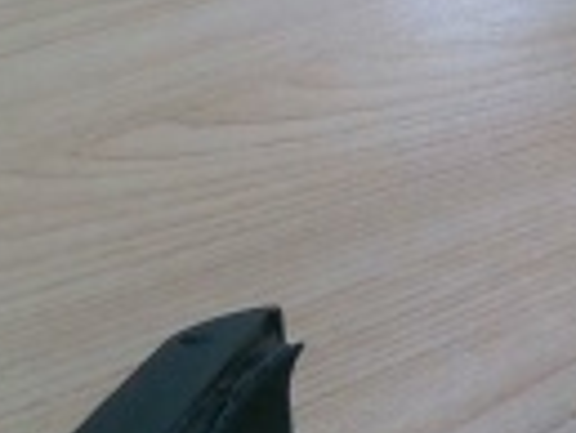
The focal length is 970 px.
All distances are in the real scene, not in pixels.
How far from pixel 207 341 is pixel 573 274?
0.13 meters

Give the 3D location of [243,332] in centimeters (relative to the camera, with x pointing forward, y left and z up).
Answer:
(9.3, 0.4, -1.1)

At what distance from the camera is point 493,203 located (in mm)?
221

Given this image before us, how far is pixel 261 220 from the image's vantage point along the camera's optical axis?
22.2cm

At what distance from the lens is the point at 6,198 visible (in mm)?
232

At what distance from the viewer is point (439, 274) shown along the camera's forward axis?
20.9 cm

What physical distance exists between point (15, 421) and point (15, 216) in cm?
5.1

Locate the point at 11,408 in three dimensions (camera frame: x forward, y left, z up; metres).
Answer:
(0.196, 0.050, -0.037)

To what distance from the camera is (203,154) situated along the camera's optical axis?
0.24m

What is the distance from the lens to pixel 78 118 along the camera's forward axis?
0.25 meters

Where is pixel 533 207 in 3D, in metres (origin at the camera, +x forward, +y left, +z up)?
(0.219, -0.057, 0.002)

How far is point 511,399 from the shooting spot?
0.615 ft

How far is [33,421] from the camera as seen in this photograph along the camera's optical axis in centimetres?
19.4

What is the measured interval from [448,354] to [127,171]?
0.09 metres

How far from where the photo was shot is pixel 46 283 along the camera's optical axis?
8.47 inches
